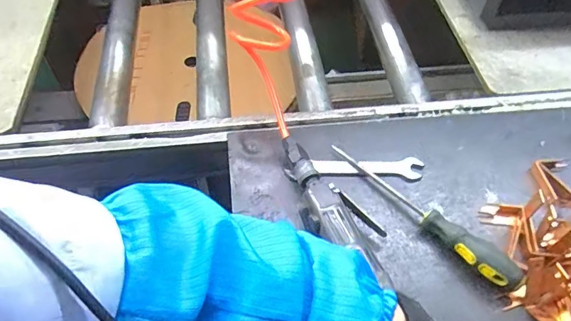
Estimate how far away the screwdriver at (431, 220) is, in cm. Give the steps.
Opposite edges: (332, 145), (513, 289)
True size across the view ≈ 25.3 cm
Size in the image = √((513 − 332)² + (289 − 145)²) = 231 px
Focal length ≈ 430 px
Depth = focal length × true size / size in the image = 430 × 25.3 / 231 = 47.1 cm
